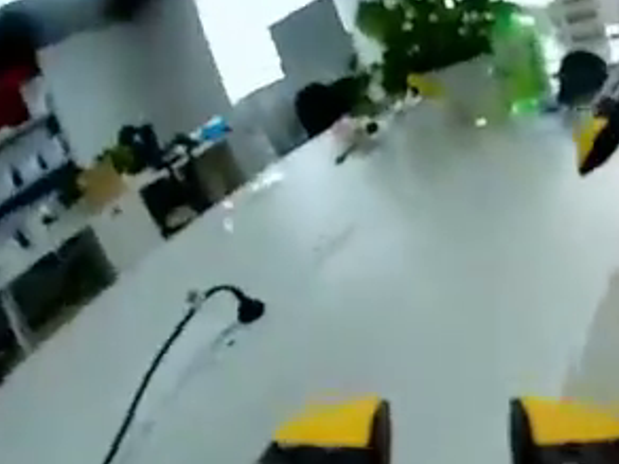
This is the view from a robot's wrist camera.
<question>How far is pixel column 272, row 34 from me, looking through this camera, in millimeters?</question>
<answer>2846 mm or so.</answer>
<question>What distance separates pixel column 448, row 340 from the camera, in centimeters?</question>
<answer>Somewhere near 35.4 cm.</answer>
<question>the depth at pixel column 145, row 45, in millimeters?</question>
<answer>About 4643 mm from the camera.</answer>
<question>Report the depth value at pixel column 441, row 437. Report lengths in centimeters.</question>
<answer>Close to 27.0 cm.</answer>
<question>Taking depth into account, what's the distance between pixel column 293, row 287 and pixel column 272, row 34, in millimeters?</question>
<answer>Just about 2681 mm.</answer>
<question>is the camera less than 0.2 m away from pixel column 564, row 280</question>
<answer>No</answer>
